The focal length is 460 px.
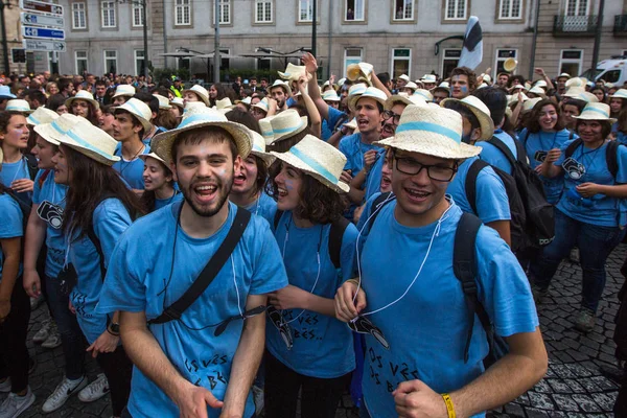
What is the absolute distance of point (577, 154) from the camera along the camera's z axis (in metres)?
4.84

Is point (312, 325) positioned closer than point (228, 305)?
No

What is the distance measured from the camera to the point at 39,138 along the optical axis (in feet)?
11.7

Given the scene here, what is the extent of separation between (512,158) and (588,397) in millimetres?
1982

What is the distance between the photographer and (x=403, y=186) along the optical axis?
6.05 feet

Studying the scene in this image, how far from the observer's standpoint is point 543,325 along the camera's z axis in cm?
476

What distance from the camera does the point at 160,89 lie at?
29.1 ft

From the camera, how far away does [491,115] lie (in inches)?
150

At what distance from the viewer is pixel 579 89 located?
7824mm

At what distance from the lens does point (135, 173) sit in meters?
4.32

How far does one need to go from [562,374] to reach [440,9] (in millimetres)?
31526

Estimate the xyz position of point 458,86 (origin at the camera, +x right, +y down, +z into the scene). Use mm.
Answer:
(1922, -1631, 6133)

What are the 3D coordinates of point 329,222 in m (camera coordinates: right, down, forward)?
(0.09, 0.07, 2.51)

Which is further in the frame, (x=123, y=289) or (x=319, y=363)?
(x=319, y=363)

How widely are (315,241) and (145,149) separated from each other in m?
2.60

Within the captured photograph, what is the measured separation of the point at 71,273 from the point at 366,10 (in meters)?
33.3

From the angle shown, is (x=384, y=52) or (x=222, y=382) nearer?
(x=222, y=382)

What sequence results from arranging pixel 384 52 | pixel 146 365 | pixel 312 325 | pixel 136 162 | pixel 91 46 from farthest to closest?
pixel 91 46 → pixel 384 52 → pixel 136 162 → pixel 312 325 → pixel 146 365

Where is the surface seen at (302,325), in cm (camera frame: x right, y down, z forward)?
(-6, 63, 251)

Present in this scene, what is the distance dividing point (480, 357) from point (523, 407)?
86.2 inches

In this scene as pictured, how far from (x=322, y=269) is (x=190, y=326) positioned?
785 mm

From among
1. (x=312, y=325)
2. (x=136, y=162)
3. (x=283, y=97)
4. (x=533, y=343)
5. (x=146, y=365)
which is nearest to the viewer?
(x=533, y=343)

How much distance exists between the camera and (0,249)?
3.24 metres
